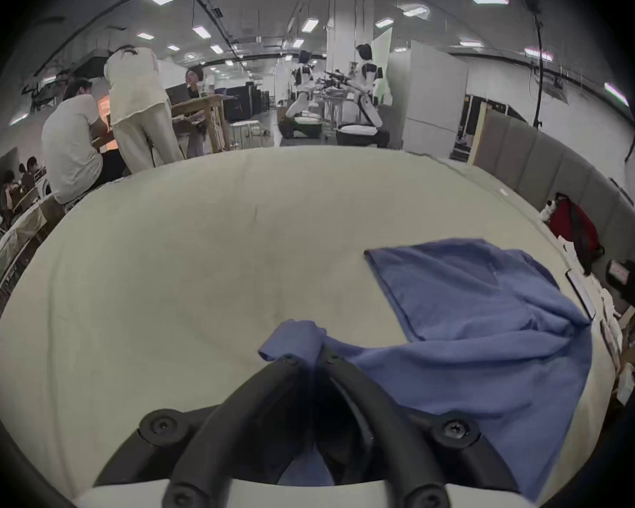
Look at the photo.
**Question:** What's the depth to the point at (213,101)?
**Answer:** ~39.9 inches

**Question:** Can you measure the point at (430,290) to the point at (198,122)?
**Answer:** ~88.4 inches

**Question:** Check whether the camera can see a blue short-sleeved shirt.
**Answer:** Yes

